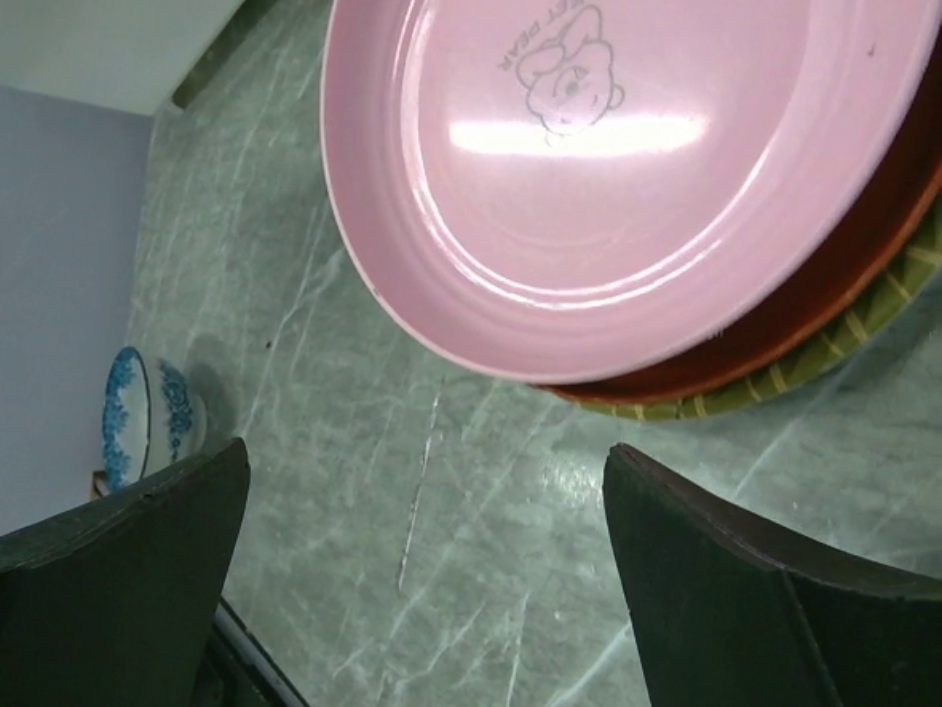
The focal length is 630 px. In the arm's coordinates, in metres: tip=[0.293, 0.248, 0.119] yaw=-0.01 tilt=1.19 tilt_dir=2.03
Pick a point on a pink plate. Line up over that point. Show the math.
Pink plate: pixel (623, 144)
Where the gripper would land: (659, 453)
Offset right in the picture ≈ 0.012 m, after correcting for the viewing angle (in raw pixels, the point is left of the landing spot)
Offset up in the picture ≈ 0.096 m
Picture right, in the arm's axes = (cos(yaw), sin(yaw)) = (cos(-0.01), sin(-0.01)) = (1.000, -0.010)
Picture up, in the arm's axes = (-sin(yaw), cos(yaw)) = (0.010, 1.000)
Move = offset right · picture right + offset up · picture up = 0.012 · (1.000, -0.010) + 0.096 · (0.010, 1.000) = (0.013, 0.096) m
New position = tip + move = (0.293, 0.248) + (0.013, 0.096) = (0.306, 0.344) m
Length of the move = √(0.013² + 0.096²) = 0.097 m
Lined up to begin with (within 0.02 m)? 0.097 ≥ 0.02, so no
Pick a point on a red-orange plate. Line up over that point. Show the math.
Red-orange plate: pixel (862, 272)
Where the gripper would land: (659, 453)
Offset right in the picture ≈ 0.075 m
Offset up in the picture ≈ 0.043 m
Picture right, in the arm's axes = (cos(yaw), sin(yaw)) = (cos(-0.01), sin(-0.01)) = (1.000, -0.010)
Picture up, in the arm's axes = (-sin(yaw), cos(yaw)) = (0.010, 1.000)
Move = offset right · picture right + offset up · picture up = 0.075 · (1.000, -0.010) + 0.043 · (0.010, 1.000) = (0.075, 0.042) m
New position = tip + move = (0.293, 0.248) + (0.075, 0.042) = (0.368, 0.290) m
Length of the move = √(0.075² + 0.042²) = 0.086 m
Lined up to begin with (within 0.02 m)? 0.086 ≥ 0.02, so no
